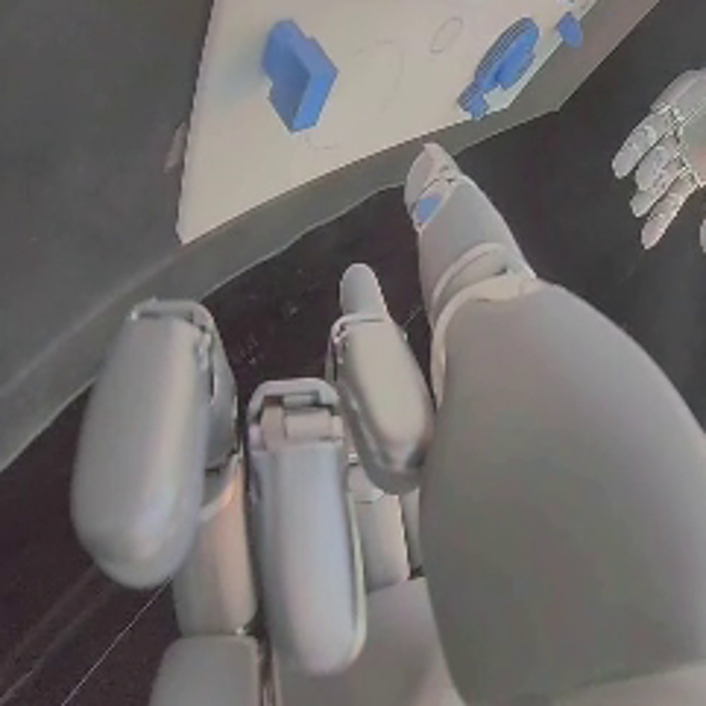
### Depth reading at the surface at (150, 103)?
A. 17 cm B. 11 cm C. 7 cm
B. 11 cm

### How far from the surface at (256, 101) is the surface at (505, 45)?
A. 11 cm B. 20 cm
B. 20 cm

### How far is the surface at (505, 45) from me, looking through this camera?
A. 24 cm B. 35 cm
A. 24 cm

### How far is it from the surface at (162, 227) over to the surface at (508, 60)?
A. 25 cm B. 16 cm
A. 25 cm

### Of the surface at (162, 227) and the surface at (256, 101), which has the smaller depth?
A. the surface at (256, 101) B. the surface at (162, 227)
A. the surface at (256, 101)

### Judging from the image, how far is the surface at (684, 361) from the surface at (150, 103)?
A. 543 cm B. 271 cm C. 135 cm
C. 135 cm

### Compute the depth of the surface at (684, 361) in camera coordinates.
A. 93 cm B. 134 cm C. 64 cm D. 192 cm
A. 93 cm

